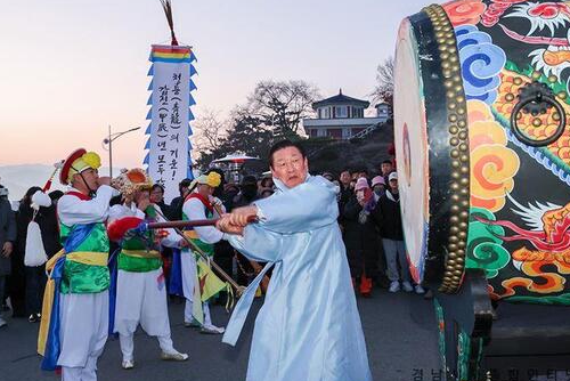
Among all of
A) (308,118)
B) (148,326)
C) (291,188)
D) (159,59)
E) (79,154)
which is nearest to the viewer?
(291,188)

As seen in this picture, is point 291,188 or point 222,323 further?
point 222,323

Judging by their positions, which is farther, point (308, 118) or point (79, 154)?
point (308, 118)

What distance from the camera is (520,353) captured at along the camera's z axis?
3.10 meters

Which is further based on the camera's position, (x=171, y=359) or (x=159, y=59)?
(x=159, y=59)

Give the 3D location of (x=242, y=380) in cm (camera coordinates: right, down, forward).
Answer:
(-31, 137, 472)

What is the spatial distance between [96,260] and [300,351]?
216 cm

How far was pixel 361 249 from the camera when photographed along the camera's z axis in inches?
337

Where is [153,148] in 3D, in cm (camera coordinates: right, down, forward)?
(-214, -68, 1079)

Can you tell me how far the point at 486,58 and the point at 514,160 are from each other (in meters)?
0.40

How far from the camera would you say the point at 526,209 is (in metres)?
2.35

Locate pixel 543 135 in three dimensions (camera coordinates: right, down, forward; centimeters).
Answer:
(92, -20, 231)

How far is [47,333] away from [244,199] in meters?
4.73

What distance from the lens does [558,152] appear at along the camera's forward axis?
2306 millimetres

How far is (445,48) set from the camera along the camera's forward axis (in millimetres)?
2473

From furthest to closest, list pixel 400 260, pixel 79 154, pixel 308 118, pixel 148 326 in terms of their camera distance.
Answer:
pixel 308 118 > pixel 400 260 > pixel 148 326 > pixel 79 154

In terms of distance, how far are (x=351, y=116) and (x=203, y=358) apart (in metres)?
57.7

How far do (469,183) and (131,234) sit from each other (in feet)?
9.72

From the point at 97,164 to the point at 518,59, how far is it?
114 inches

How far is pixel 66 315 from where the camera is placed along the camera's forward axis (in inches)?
170

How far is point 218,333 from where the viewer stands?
20.9ft

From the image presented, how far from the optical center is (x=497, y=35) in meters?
2.45

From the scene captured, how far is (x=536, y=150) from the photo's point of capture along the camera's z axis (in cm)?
232
